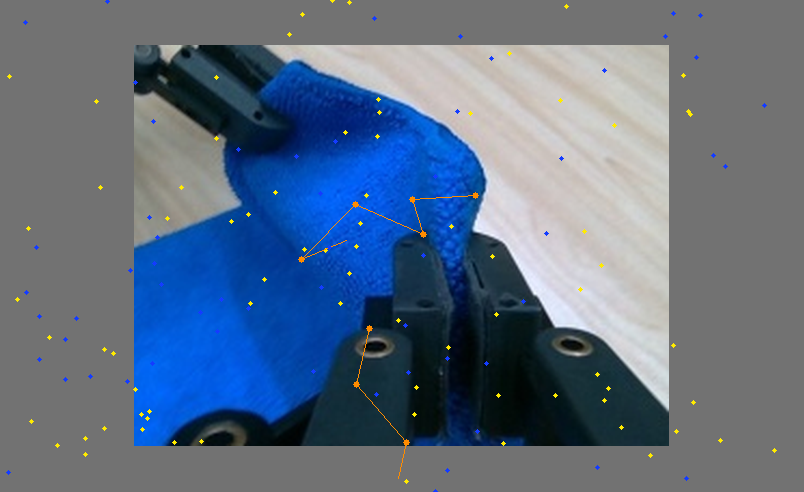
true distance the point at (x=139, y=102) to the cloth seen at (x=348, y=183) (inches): 8.0
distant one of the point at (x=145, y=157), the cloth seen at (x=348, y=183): point at (x=145, y=157)
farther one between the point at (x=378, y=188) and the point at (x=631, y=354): point at (x=631, y=354)
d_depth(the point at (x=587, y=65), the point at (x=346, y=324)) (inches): 4.8
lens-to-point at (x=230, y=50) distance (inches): 6.0
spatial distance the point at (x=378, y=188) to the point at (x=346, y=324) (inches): 3.0
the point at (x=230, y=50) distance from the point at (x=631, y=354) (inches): 7.3
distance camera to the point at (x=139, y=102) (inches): 10.8
